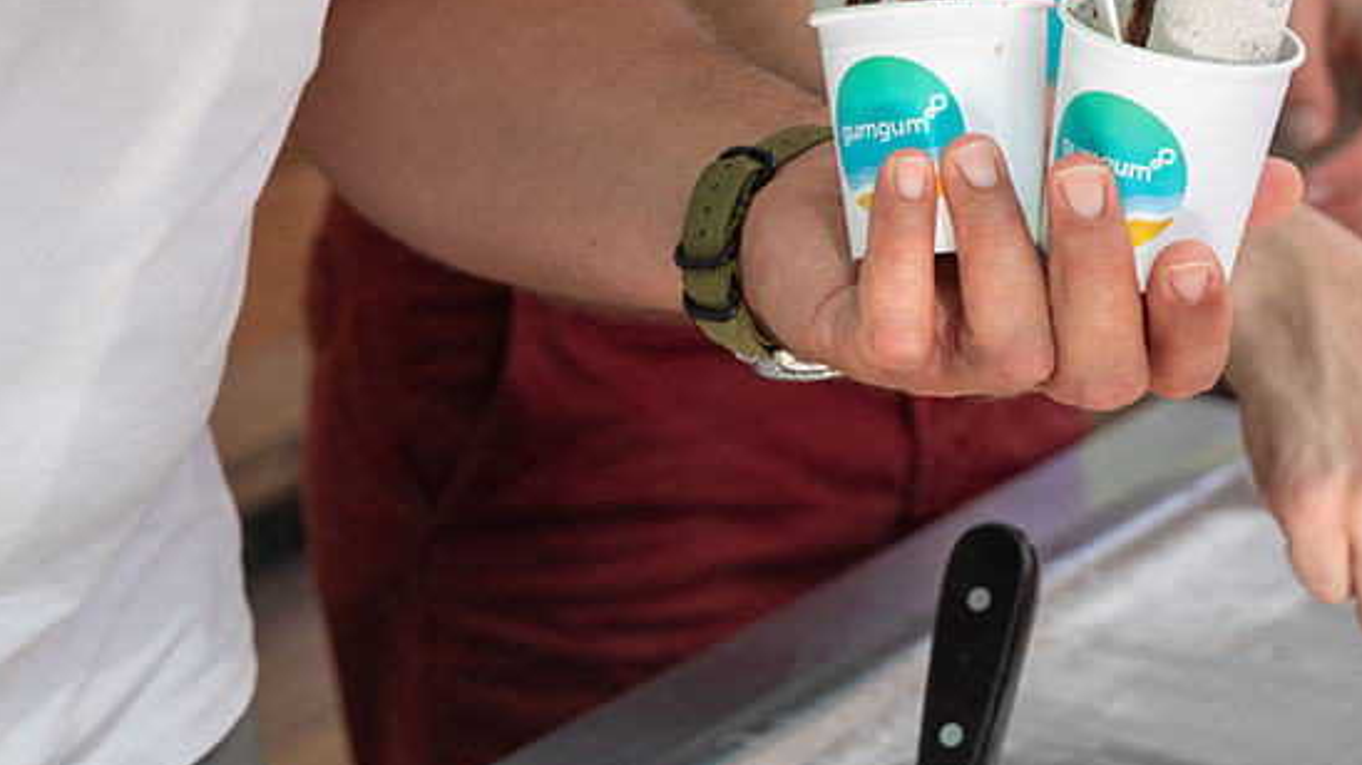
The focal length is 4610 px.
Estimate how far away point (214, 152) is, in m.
1.213
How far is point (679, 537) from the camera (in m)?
1.550
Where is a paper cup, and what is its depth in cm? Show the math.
Location: (1169, 130)
Opposite edges: (1060, 11), (1248, 202)
Size in the image = sqrt((1248 - 1060)**2 + (202 - 11)**2) = 268 px
Real size ~ 6.3 cm
Depth = focal length * real size / size in the image = 4610 * 6.3 / 268 = 108.4 cm
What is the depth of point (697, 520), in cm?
155.1
